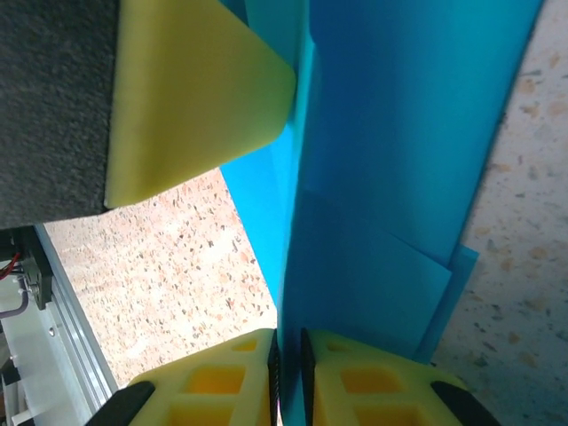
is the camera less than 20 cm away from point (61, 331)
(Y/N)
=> N
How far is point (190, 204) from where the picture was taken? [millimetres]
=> It's roughly 147 mm from the lens.
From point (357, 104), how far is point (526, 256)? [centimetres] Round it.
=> It comes to 5 cm.
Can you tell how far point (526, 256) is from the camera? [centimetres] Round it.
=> Estimated at 7 cm.
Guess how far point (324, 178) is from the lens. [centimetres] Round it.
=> The depth is 9 cm.
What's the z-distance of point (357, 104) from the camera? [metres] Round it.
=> Roughly 0.08 m from the viewpoint.
